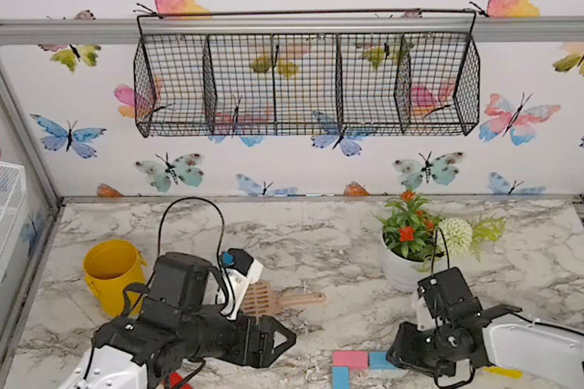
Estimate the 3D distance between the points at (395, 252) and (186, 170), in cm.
49.9
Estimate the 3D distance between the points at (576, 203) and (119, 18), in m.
1.01
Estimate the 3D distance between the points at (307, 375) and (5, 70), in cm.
76.8
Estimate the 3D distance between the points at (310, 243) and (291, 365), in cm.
27.7
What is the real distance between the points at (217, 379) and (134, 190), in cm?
51.2
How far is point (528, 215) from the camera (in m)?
1.21
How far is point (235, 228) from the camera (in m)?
1.19
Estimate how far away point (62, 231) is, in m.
1.19
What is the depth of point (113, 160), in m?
1.20
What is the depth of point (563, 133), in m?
1.14
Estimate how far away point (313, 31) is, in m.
0.93
